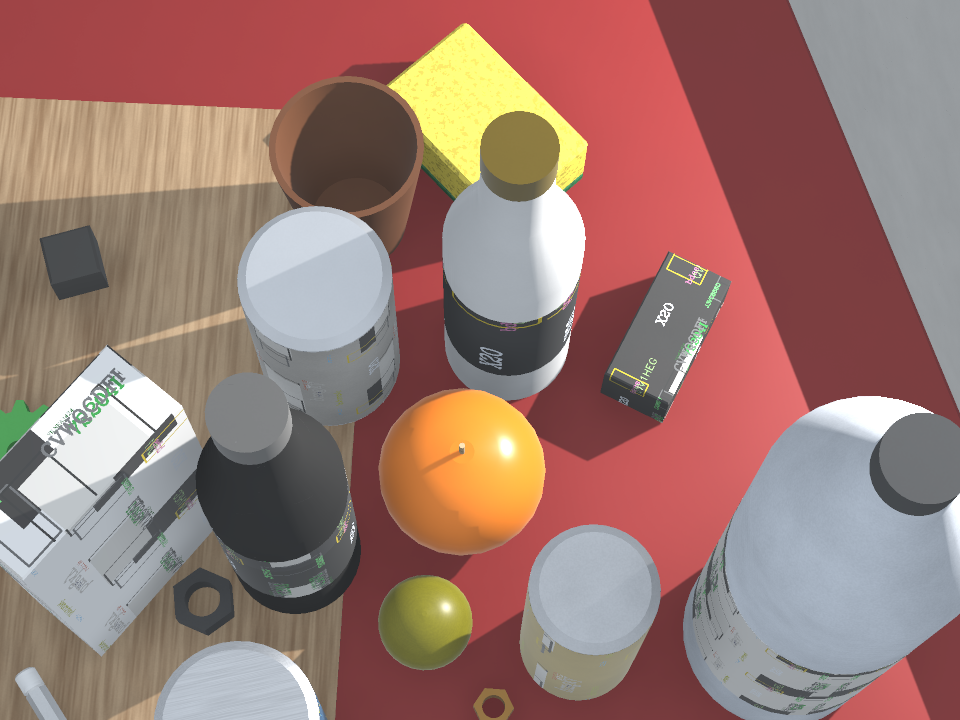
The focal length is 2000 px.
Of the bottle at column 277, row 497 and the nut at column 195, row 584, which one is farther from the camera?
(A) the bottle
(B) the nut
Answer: (B) the nut
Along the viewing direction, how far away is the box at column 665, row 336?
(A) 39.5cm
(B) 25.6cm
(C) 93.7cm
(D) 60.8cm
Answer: (C) 93.7cm
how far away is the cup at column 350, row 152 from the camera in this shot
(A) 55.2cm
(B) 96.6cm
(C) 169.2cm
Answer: (B) 96.6cm
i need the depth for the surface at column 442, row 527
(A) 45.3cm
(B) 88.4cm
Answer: (B) 88.4cm
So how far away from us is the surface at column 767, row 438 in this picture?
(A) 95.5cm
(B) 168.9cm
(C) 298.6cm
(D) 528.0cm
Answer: (A) 95.5cm
